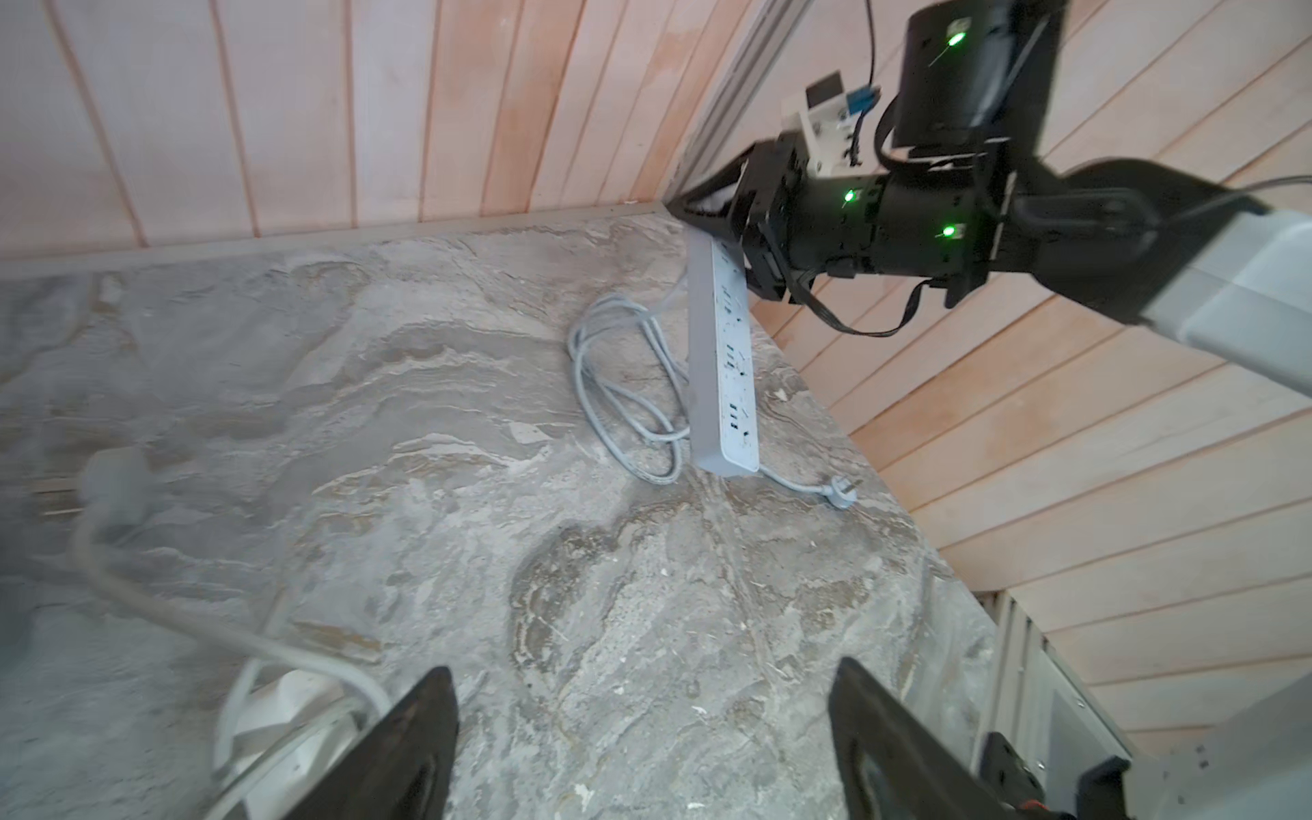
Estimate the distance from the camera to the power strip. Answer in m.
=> 0.301 m
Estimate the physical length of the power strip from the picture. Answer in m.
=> 0.168 m
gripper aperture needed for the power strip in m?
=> 0.045 m
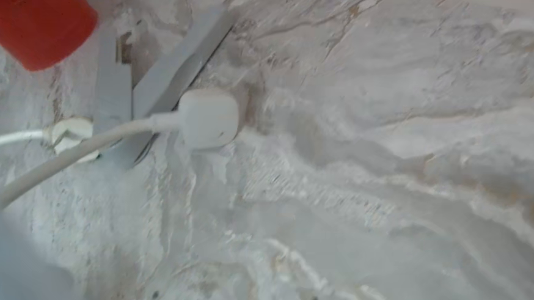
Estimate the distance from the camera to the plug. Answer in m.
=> 0.256 m
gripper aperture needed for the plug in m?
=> 0.038 m
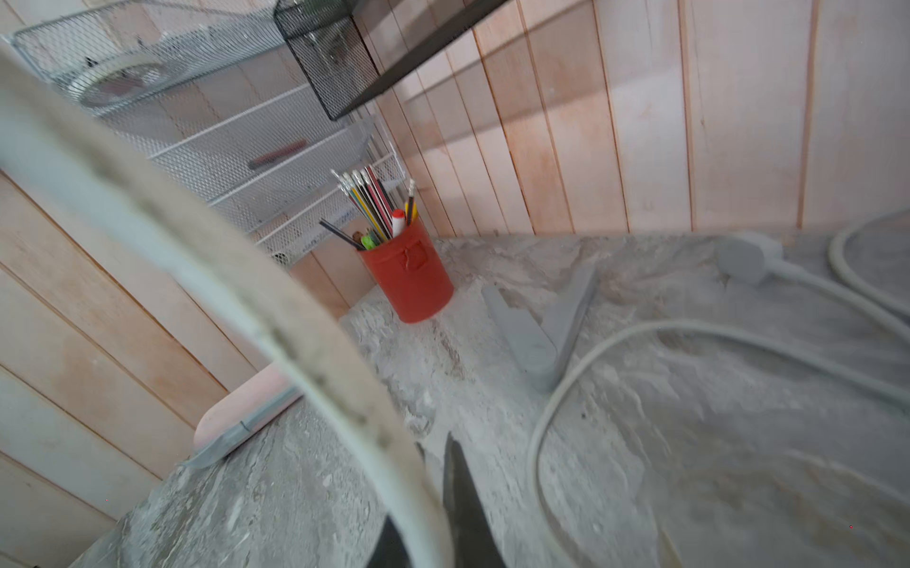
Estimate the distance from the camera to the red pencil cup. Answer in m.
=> 0.396 m
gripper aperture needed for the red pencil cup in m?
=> 0.084 m
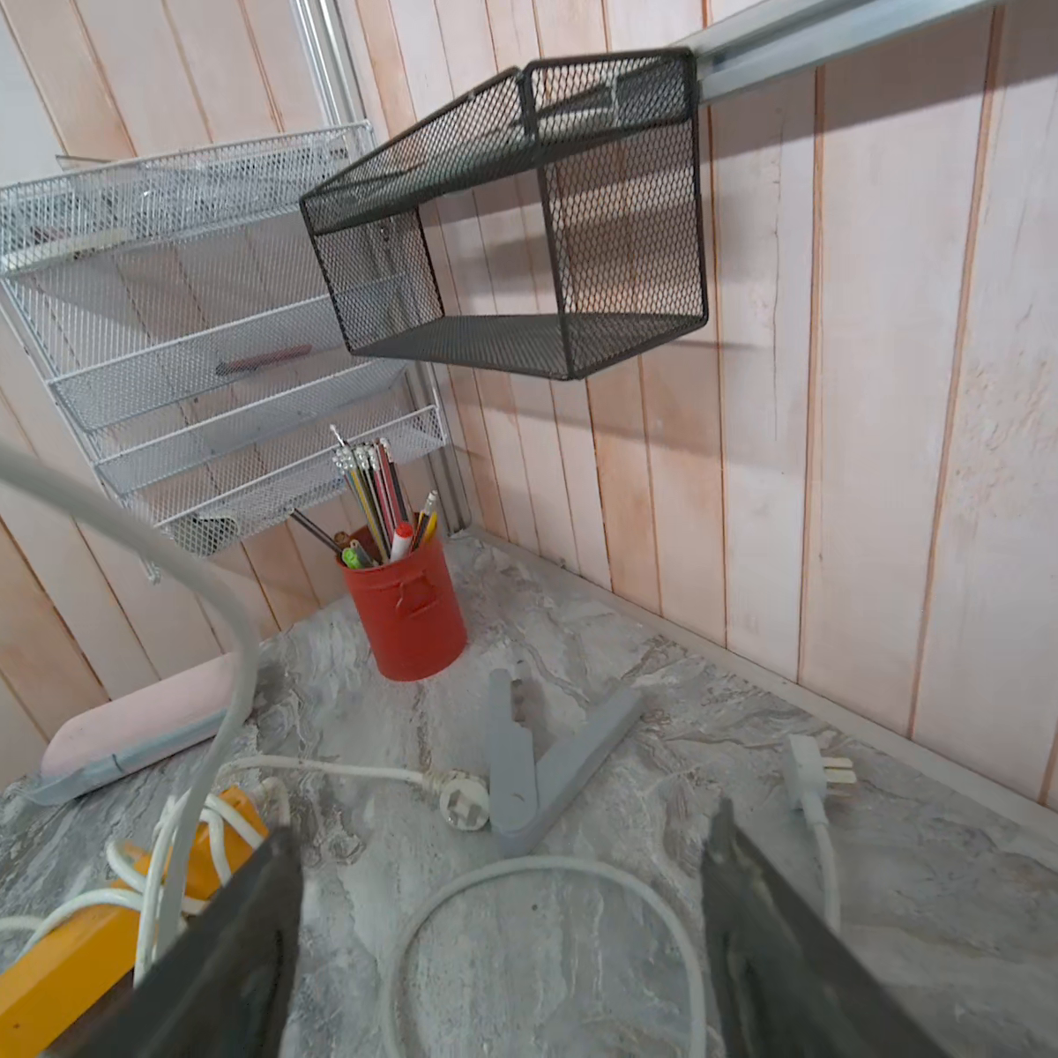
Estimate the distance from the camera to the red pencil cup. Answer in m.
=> 0.502 m
